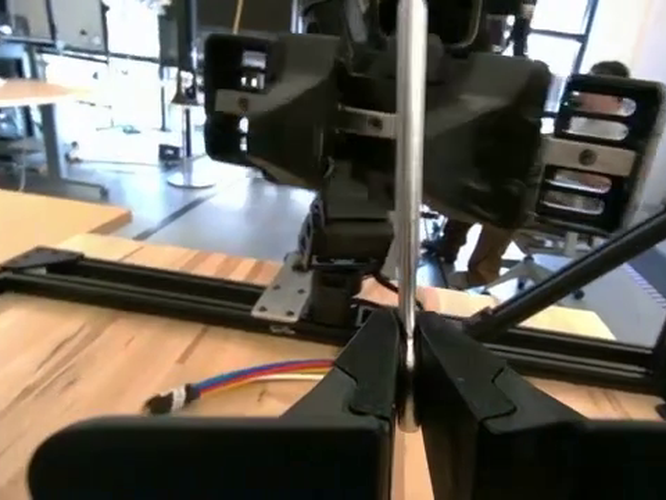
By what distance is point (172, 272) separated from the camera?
57.0cm

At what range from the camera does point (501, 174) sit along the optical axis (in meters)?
0.16

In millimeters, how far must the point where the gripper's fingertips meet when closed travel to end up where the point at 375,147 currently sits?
99

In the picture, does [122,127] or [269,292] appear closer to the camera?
[269,292]

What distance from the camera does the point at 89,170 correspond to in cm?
391.5

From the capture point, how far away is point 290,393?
0.41 metres

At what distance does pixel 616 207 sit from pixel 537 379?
0.34 metres

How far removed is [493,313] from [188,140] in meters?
4.19

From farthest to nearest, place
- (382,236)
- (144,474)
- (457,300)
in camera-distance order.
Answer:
1. (457,300)
2. (382,236)
3. (144,474)

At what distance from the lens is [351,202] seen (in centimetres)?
44.2

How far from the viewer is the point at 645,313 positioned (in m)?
2.40

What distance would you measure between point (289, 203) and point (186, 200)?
797 millimetres

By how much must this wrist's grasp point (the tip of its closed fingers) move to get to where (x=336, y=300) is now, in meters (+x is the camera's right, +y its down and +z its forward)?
(-0.013, 0.033, 0.362)

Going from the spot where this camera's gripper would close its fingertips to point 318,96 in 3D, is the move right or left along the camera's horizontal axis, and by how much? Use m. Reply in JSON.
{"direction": "left", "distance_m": 0.022}

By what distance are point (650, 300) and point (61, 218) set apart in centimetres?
296.8

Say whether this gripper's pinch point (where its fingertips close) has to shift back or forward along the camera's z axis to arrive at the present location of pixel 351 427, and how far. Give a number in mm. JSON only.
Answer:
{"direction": "back", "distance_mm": 73}

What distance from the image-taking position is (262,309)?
49.6 centimetres

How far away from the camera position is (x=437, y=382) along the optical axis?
7.4cm

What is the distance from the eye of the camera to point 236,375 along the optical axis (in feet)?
1.34

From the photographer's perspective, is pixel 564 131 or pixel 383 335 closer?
pixel 383 335

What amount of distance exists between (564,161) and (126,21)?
4622 mm

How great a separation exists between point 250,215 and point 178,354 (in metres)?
2.96

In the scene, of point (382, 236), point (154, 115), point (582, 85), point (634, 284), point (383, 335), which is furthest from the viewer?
point (154, 115)

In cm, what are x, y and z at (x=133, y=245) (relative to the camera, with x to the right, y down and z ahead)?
(-28.4, -0.7, 66.2)

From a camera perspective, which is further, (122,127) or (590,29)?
(122,127)

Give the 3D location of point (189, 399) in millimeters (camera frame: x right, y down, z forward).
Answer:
(-119, 124, 379)

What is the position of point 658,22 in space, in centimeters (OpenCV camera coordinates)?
(272.2, -190.1, 357.3)
